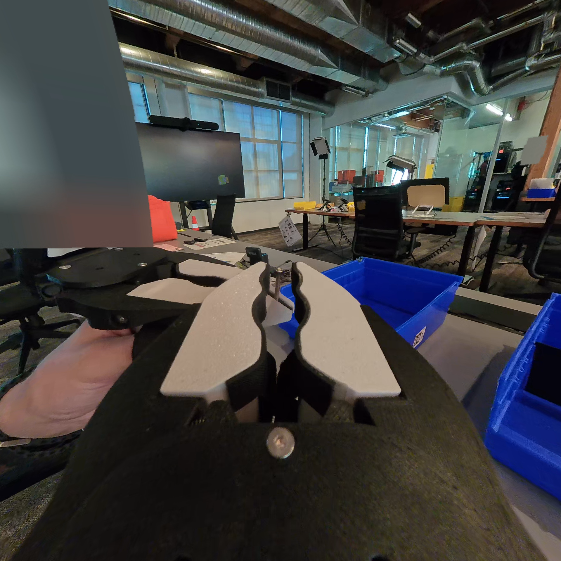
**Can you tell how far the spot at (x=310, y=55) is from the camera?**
338.2 centimetres

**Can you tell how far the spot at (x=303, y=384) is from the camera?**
7.3 centimetres

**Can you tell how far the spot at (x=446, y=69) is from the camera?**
378.7 centimetres

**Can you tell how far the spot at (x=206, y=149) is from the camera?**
347.3 centimetres

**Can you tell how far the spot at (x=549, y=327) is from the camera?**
37.7 centimetres

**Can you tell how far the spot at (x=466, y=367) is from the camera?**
36.9 centimetres

